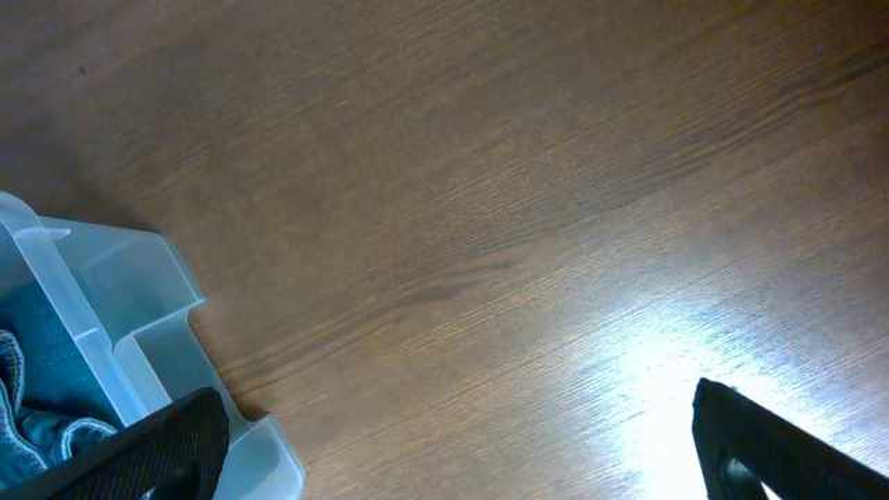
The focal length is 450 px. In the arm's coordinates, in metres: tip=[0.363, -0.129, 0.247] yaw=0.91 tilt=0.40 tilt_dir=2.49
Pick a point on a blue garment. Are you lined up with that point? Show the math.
Blue garment: at (45, 436)
Spot straight below the gripper: (442, 285)
Offset right in the picture ≈ -0.301 m
Offset up in the picture ≈ -0.118 m
Picture right, in the arm's axes = (cos(yaw), sin(yaw)) = (cos(0.91), sin(0.91)) = (0.614, 0.790)
Picture up, in the arm's axes = (-sin(yaw), cos(yaw)) = (-0.790, 0.614)
Move = offset right × picture right + offset up × picture up = -0.301 × (0.614, 0.790) + (-0.118) × (-0.790, 0.614) = (-0.092, -0.310) m
New position = tip + move = (0.363, -0.129) + (-0.092, -0.310) = (0.271, -0.439) m
Length of the move = √((-0.092)² + (-0.310)²) = 0.323 m
Lined up (within 0.02 m)? 0.323 ≥ 0.02, so no
